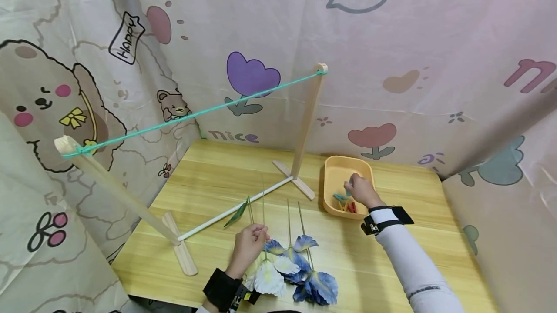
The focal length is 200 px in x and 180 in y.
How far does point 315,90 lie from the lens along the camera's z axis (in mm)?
419

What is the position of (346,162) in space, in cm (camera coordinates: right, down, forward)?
(25.5, 2.0, 71.0)

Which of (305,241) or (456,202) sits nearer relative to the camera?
(305,241)

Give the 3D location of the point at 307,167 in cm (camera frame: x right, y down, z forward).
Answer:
(12.7, 4.4, 78.3)

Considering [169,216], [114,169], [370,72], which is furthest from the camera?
[169,216]

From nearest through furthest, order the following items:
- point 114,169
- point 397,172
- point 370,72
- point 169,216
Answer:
point 370,72 → point 114,169 → point 169,216 → point 397,172

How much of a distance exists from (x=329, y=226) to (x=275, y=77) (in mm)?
513

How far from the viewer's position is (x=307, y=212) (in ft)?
2.142

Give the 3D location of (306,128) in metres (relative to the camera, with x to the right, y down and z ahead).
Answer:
(0.079, -0.082, 0.509)

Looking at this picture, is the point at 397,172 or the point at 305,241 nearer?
the point at 305,241

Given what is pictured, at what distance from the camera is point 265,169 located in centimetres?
76.4

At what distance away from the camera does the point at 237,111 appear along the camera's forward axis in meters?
0.646

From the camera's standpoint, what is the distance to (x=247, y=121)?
27.13 inches

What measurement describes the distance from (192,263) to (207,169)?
0.349 m

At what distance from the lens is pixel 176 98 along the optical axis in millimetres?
635

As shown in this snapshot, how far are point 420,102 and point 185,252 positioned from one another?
78.7cm

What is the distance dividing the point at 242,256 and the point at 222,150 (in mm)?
512

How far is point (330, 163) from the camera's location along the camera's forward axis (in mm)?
721

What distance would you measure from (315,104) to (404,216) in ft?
1.123

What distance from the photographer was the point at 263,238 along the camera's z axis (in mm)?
462

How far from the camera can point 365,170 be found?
2.291 feet

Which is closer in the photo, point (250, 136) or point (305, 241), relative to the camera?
point (305, 241)

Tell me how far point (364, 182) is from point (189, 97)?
592mm
